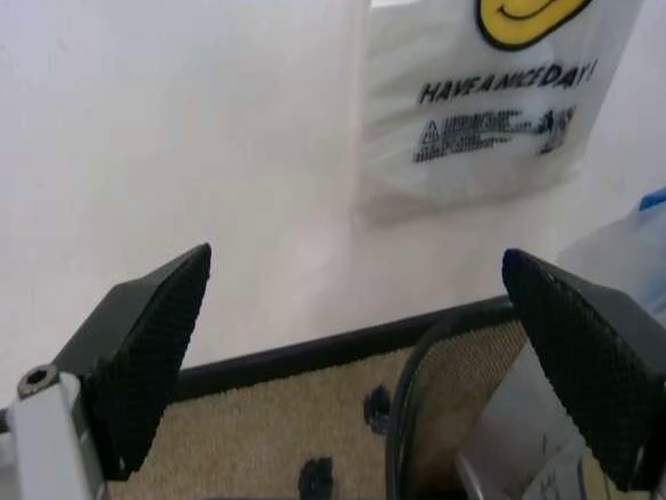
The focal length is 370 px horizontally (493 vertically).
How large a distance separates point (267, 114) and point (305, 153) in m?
0.051

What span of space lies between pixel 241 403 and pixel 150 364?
1.590 feet

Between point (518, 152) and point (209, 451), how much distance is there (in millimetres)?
490

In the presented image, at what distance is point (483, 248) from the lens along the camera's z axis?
53.2 centimetres

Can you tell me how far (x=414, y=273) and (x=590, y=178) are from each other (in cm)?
26.0

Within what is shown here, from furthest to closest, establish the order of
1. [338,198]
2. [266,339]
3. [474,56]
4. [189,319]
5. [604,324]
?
[266,339]
[338,198]
[474,56]
[189,319]
[604,324]

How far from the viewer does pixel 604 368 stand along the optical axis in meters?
0.081

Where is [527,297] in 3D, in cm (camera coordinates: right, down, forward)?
(5.7, 1.0, 10.9)

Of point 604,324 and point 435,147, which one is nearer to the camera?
point 604,324

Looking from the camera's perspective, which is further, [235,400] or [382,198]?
[235,400]

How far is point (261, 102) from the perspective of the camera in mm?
350

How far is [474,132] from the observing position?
1.319 ft

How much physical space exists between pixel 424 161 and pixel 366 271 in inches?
5.72

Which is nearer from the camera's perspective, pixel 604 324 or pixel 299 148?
pixel 604 324

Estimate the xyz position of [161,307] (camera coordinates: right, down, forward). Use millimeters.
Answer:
(-44, 11, 93)

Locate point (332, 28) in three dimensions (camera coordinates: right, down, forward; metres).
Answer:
(-0.001, -0.148, 0.331)

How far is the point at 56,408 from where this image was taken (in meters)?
0.065

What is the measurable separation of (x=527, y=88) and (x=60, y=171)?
467mm

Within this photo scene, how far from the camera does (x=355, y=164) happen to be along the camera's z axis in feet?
1.274

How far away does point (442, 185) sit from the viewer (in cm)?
42.7

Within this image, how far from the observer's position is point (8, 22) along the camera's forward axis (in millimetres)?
274

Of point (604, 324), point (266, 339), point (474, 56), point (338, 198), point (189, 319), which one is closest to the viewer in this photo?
point (604, 324)

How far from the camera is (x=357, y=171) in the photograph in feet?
1.265
